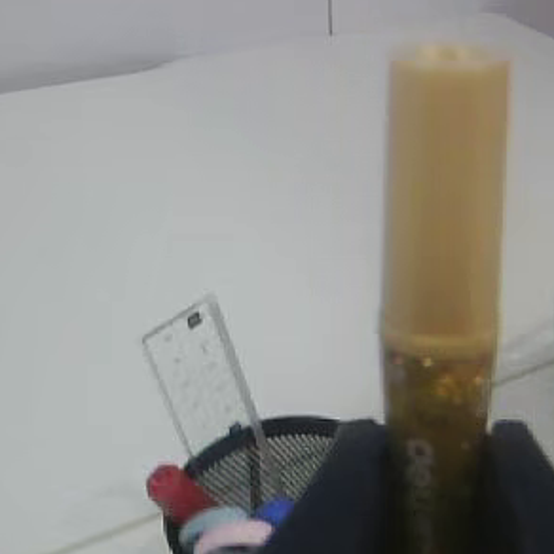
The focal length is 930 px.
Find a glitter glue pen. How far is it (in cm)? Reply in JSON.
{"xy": [446, 88], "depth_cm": 9.3}
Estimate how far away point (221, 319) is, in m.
0.317
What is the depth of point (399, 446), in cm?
10.7
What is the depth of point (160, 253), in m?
0.648
